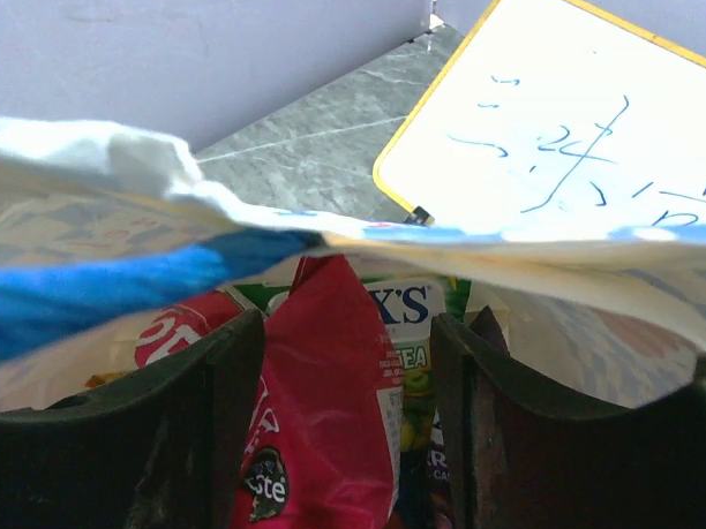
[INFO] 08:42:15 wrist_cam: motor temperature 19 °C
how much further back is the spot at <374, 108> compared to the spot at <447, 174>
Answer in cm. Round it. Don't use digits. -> Twelve centimetres.
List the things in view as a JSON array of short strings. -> ["black gripper fingers", "open bag with a blue strip", "red packet", "green and yellow packet", "dark packet", "whiteboard with yellow edge", "grey marbled surface", "pale wall or panel"]
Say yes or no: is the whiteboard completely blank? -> No, it has writing on it.
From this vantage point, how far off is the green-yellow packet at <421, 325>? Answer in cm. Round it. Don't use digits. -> Twenty-five centimetres.
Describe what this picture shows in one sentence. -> Two black gripper fingers reach into an open bag holding several colourful packets, with a marked whiteboard lying on a grey marbled surface behind it.
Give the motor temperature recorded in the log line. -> 19 °C
